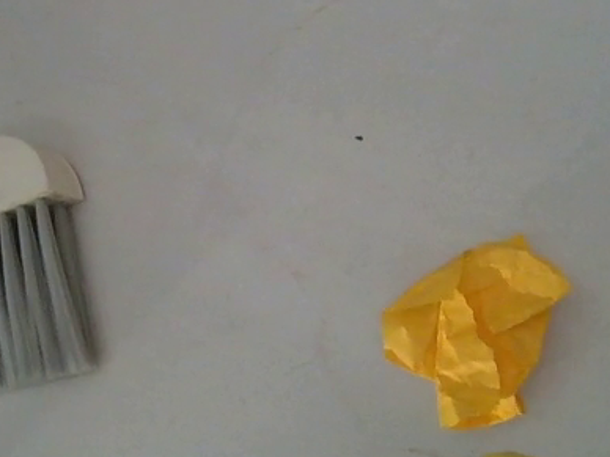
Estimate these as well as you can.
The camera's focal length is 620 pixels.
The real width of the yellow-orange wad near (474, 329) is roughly 1.8 in.
